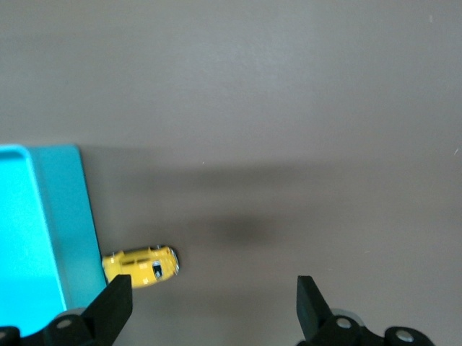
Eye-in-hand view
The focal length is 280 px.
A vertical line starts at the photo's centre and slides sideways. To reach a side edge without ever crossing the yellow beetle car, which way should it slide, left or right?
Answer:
right
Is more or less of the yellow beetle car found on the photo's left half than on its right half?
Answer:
more
